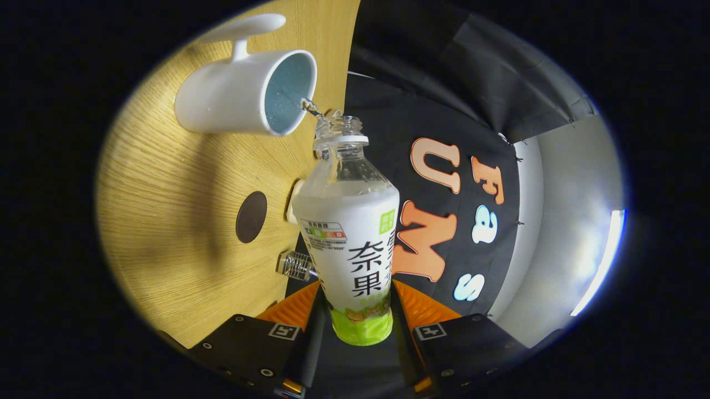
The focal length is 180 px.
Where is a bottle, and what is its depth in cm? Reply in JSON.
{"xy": [346, 198], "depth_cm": 7.7}
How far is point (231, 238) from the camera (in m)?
0.214
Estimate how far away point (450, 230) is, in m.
0.734
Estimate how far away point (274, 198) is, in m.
0.334
